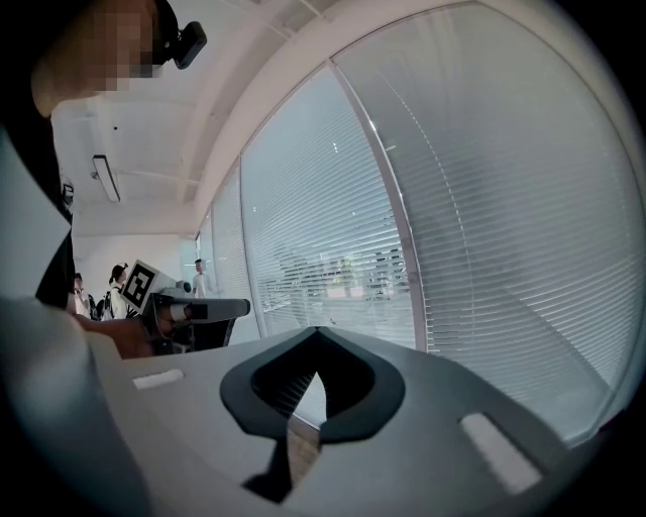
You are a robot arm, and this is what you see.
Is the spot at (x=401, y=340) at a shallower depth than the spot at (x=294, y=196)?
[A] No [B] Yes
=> [B] Yes
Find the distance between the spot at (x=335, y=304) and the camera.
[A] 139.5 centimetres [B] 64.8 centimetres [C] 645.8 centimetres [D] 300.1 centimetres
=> [B] 64.8 centimetres
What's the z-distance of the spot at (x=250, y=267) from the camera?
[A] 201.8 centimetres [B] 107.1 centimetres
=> [B] 107.1 centimetres
